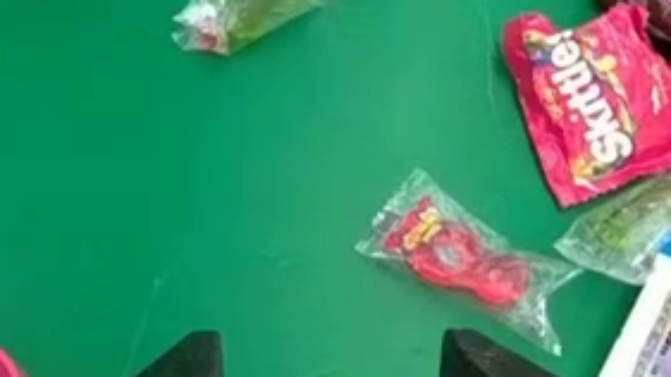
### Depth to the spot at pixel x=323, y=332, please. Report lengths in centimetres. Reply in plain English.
The camera is 27.2 cm from the spot at pixel x=323, y=332.

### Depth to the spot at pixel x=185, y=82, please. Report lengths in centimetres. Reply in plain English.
The camera is 31.1 cm from the spot at pixel x=185, y=82.

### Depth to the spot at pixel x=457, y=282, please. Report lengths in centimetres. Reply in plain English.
The camera is 28.1 cm from the spot at pixel x=457, y=282.

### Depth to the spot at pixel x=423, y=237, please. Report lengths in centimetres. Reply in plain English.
The camera is 28.5 cm from the spot at pixel x=423, y=237.

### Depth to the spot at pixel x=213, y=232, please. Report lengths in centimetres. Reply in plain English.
The camera is 28.4 cm from the spot at pixel x=213, y=232.

